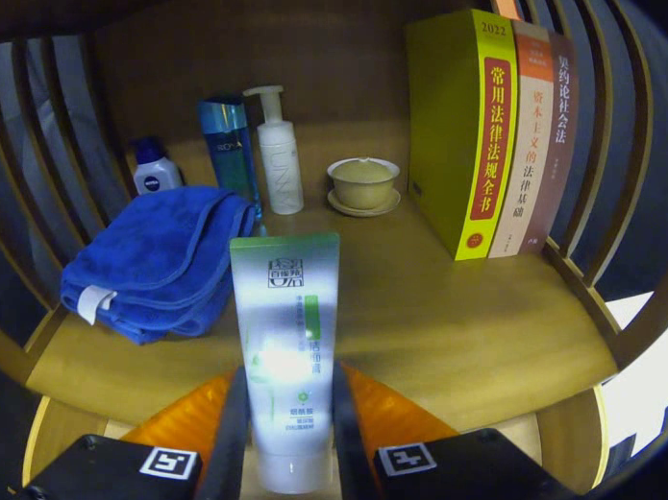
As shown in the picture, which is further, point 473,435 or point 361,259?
point 361,259

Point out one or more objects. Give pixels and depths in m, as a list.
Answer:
- white pump bottle (278,151): 0.336 m
- lidded ceramic cup (363,183): 0.330 m
- folded blue towel (157,265): 0.227 m
- small bottle (155,171): 0.341 m
- tall blue box (229,150): 0.314 m
- wooden countertop (435,322): 0.240 m

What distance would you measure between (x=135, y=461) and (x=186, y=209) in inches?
9.76

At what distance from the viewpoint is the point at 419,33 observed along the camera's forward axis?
0.238m

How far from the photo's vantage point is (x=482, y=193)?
0.249 meters

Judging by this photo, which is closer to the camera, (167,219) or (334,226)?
(167,219)

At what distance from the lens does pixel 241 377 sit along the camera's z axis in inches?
5.06

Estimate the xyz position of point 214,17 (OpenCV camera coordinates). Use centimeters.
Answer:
(-12.3, -31.1, 24.6)

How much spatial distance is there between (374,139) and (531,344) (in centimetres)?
30.9

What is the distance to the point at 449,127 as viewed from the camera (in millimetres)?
256

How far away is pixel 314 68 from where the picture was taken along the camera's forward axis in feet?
0.996

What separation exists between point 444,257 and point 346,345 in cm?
14.8

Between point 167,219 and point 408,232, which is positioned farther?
point 408,232

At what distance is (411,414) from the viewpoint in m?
0.095

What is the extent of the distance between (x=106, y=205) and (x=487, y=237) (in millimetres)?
452

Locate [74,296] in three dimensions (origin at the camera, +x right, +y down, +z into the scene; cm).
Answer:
(-23.1, 4.9, 21.1)

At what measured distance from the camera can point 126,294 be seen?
0.216 meters

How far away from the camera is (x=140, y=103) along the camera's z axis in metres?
0.308
